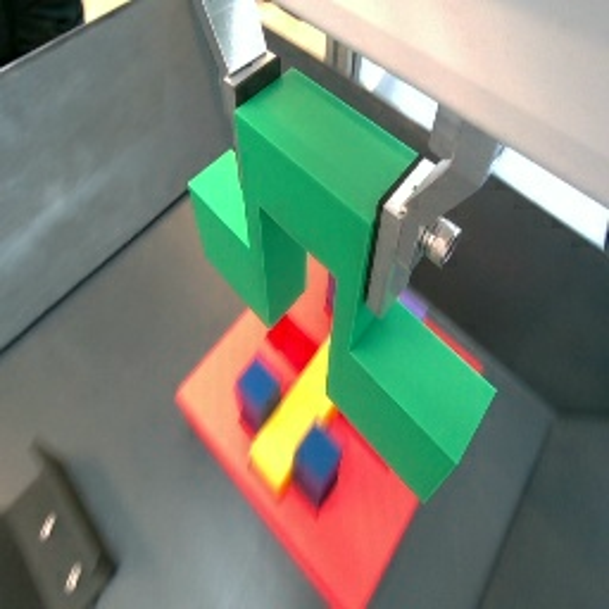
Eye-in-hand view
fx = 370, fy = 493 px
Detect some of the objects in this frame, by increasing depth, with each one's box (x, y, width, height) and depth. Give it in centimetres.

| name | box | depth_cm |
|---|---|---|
| blue block | [295, 426, 45, 81] | 29.8 |
| red board | [176, 271, 243, 336] | 32.0 |
| blue block | [238, 359, 43, 72] | 32.3 |
| yellow block | [250, 340, 85, 155] | 32.6 |
| black metal bracket | [0, 442, 114, 167] | 36.0 |
| purple block | [400, 288, 28, 31] | 36.0 |
| red block | [266, 314, 53, 59] | 43.1 |

